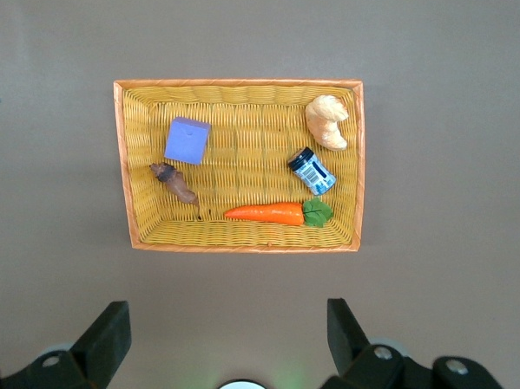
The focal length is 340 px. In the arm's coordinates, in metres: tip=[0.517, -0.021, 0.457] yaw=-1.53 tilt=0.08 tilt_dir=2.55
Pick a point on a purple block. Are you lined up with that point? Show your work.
Purple block: pixel (187, 138)
Where the gripper would land: (255, 169)
Gap right in the image ≈ -0.108 m
Gap up in the image ≈ 0.061 m
Image right, in the arm's axes = (cos(yaw), sin(yaw)) = (cos(-1.53), sin(-1.53)) = (0.041, -0.999)
Image up, in the arm's axes = (-sin(yaw), cos(yaw)) = (0.999, 0.041)
Move = gap right · image right + gap up · image up = -0.108 · (0.041, -0.999) + 0.061 · (0.999, 0.041) = (0.057, 0.110) m
New position = tip + move = (0.517, -0.021) + (0.057, 0.110) = (0.574, 0.089) m
Distance to move = √(0.057² + 0.110²) = 0.124 m
Lined up (within 0.02 m)? 0.124 ≥ 0.02, so no
